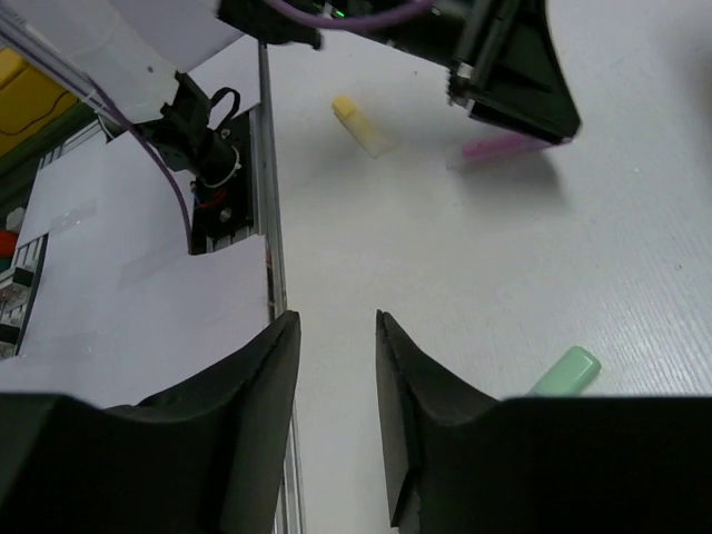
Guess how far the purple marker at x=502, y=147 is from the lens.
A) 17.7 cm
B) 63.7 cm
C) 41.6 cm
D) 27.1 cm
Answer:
C) 41.6 cm
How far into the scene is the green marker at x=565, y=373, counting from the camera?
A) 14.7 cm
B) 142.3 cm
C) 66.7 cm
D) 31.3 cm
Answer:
D) 31.3 cm
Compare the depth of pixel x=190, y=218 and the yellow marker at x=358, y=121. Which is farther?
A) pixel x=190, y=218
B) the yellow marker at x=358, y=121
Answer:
A) pixel x=190, y=218
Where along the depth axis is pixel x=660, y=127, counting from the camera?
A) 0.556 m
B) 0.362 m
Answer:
B) 0.362 m
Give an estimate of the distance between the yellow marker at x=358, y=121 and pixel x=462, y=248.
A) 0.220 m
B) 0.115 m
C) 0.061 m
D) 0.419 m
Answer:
A) 0.220 m
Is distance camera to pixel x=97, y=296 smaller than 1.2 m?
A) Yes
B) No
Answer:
A) Yes
